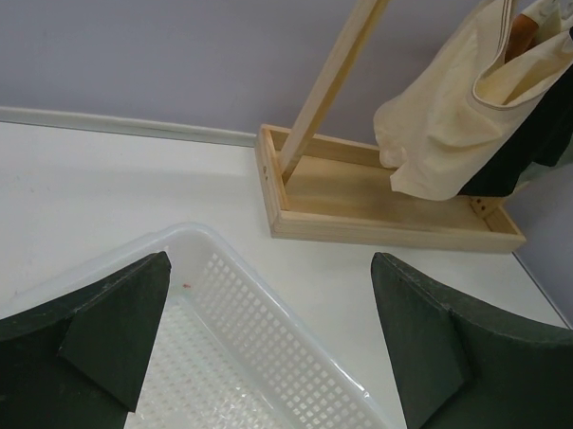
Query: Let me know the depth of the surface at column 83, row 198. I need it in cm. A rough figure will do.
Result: approximately 51 cm
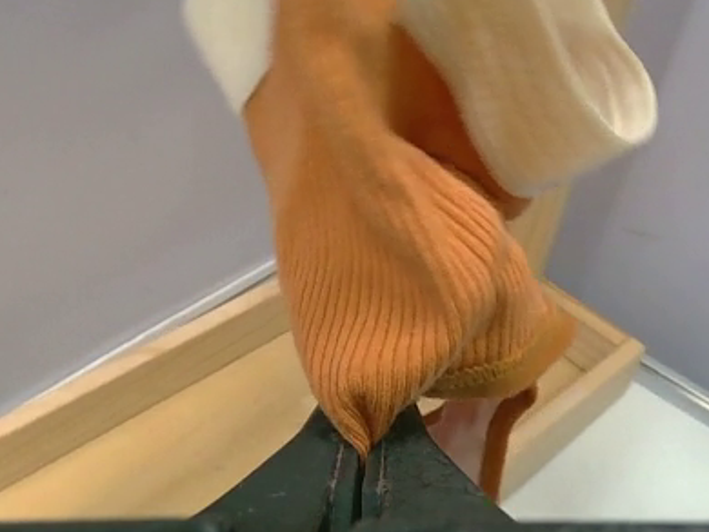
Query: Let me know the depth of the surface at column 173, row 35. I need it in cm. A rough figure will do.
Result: approximately 49 cm
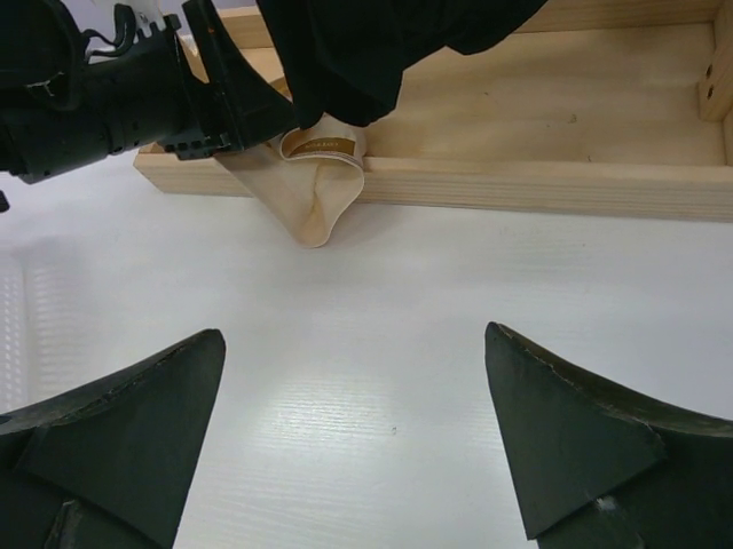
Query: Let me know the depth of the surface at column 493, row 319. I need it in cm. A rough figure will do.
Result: approximately 36 cm
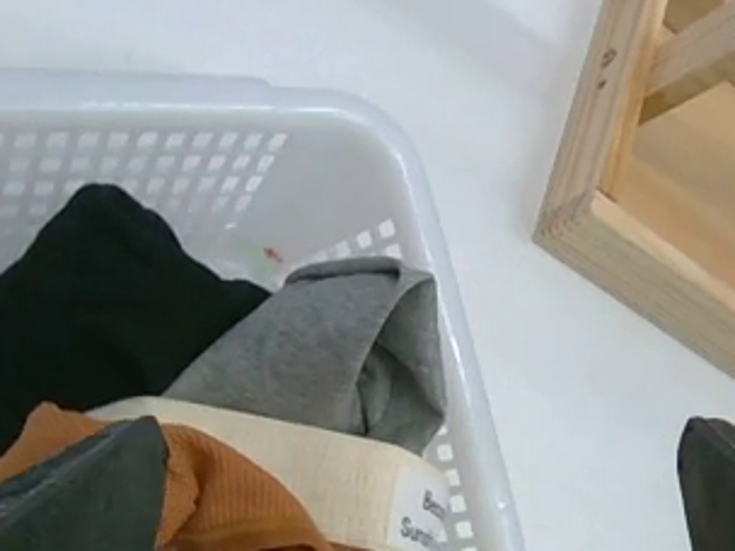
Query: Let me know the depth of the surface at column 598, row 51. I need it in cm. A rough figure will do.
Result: approximately 60 cm
